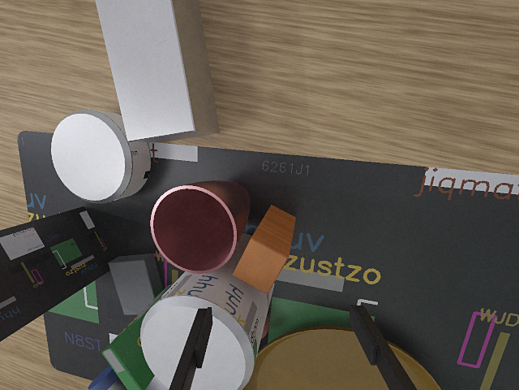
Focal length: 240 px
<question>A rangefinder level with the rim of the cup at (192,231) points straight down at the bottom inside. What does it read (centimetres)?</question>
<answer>7.5 cm</answer>
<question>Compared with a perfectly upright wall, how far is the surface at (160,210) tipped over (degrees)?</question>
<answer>2 deg</answer>
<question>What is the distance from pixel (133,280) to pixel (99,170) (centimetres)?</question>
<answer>12.2 cm</answer>
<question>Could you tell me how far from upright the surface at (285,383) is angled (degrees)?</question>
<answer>90 deg</answer>
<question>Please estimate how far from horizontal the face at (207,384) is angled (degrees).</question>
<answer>0 deg</answer>
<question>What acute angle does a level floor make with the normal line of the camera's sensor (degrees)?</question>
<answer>73 deg</answer>
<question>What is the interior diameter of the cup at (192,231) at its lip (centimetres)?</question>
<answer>5.6 cm</answer>
